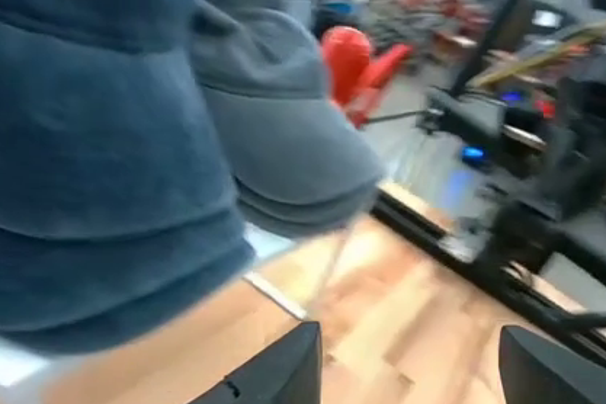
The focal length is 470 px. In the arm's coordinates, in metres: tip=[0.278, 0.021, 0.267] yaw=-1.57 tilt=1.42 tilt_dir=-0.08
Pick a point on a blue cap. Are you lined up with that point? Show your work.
Blue cap: pixel (50, 156)
Spot straight below the gripper: below the image
Offset right in the image ≈ -0.136 m
Offset up in the image ≈ 0.107 m
Image right, in the arm's axes = (cos(yaw), sin(yaw)) = (cos(-1.57), sin(-1.57)) = (0.001, -1.000)
Image up, in the arm's axes = (-sin(yaw), cos(yaw)) = (1.000, 0.001)
Move = offset right × image right + offset up × image up = -0.136 × (0.001, -1.000) + 0.107 × (1.000, 0.001) = (0.107, 0.136) m
Target = tip + move = (0.278, 0.021) + (0.107, 0.136) = (0.385, 0.157) m
Length of the move = √(0.107² + 0.136²) = 0.173 m
Lined up (within 0.02 m)? 0.173 ≥ 0.02, so no
